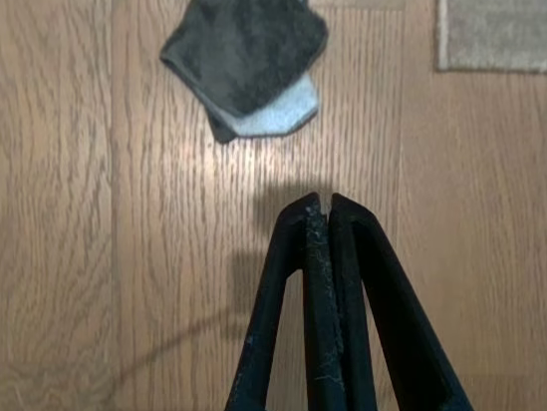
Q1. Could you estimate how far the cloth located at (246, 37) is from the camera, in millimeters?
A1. 532

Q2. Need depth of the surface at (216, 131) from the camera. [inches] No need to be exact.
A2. 22

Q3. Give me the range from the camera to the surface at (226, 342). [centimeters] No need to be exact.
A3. 59

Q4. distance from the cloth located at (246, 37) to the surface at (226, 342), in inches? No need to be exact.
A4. 11

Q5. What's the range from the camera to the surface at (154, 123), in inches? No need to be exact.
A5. 23

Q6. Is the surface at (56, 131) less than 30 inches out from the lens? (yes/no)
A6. yes

